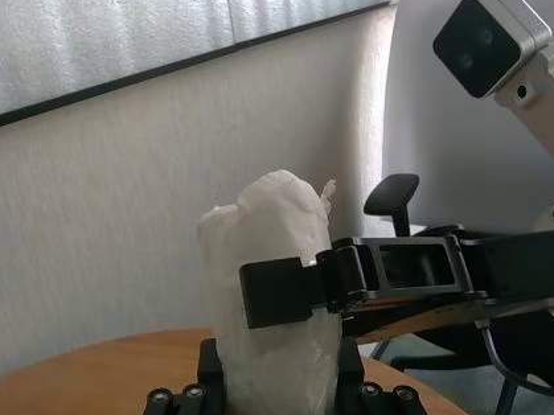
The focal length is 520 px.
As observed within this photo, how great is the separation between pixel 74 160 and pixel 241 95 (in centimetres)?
34.5

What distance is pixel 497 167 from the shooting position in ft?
3.830

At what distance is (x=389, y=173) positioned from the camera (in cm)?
134.7

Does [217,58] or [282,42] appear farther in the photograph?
[282,42]

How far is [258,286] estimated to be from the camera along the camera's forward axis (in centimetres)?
14.9

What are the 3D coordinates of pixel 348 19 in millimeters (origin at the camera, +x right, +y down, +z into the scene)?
(159, -423, 1176)

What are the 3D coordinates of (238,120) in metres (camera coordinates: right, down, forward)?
(-0.064, -0.143, 0.859)

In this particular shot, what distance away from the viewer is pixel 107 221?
2.106 ft

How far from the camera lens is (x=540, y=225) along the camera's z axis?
0.774 ft

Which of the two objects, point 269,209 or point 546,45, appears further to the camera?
point 546,45

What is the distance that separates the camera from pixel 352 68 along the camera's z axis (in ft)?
4.033

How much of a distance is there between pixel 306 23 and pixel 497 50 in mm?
765

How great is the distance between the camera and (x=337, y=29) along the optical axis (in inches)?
44.66

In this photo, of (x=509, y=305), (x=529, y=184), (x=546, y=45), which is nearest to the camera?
(x=509, y=305)

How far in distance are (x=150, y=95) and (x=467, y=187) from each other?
82.0 centimetres

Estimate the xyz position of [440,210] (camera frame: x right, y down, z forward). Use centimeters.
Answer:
(39.5, 0.8, 127.9)

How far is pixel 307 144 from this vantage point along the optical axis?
1.082 meters

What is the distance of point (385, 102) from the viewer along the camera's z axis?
131.6cm

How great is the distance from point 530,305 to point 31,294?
20.20 inches

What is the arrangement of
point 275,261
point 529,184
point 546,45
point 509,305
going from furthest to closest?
point 529,184, point 546,45, point 509,305, point 275,261

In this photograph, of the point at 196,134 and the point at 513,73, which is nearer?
the point at 513,73

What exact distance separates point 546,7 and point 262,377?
3.673 feet
